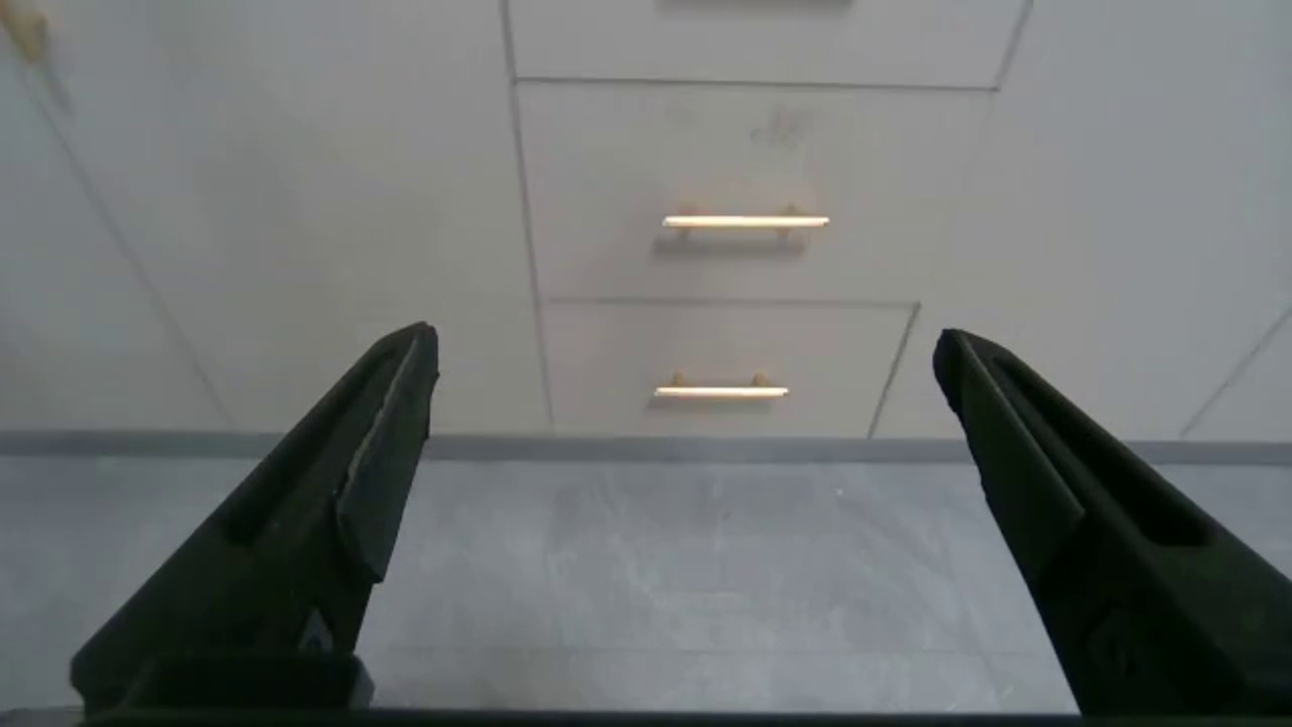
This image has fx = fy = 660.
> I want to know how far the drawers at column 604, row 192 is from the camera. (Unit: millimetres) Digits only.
644
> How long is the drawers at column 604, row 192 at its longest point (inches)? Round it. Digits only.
17
